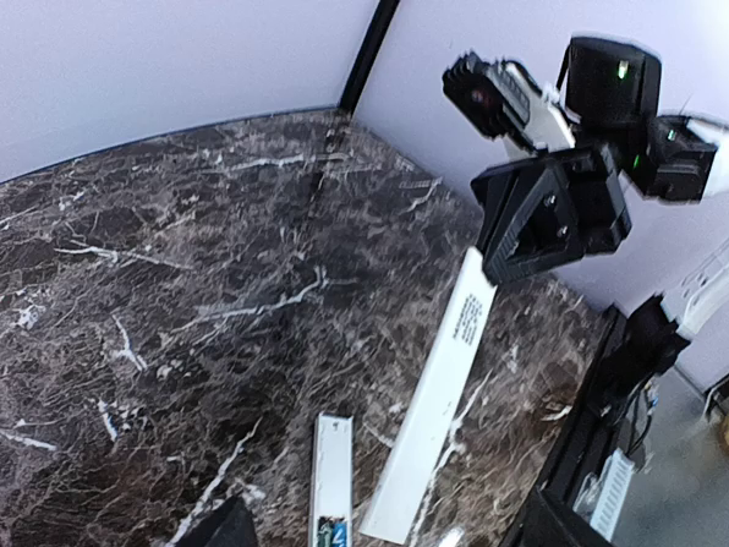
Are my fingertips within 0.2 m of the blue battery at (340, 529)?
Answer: no
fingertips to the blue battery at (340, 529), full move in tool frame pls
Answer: left: 0.034 m / down: 0.194 m / forward: 0.128 m
